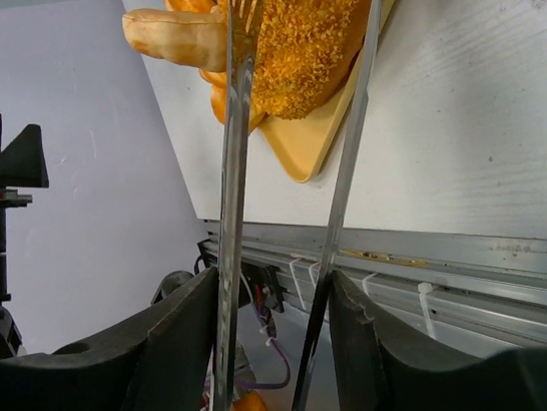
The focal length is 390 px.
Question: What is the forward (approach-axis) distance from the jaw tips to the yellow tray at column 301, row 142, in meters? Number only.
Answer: 0.198

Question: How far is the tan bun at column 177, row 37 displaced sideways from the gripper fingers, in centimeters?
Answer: left 7.3

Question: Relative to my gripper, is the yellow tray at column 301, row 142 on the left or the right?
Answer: right

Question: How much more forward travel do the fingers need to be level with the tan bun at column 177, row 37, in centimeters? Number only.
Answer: 19.3

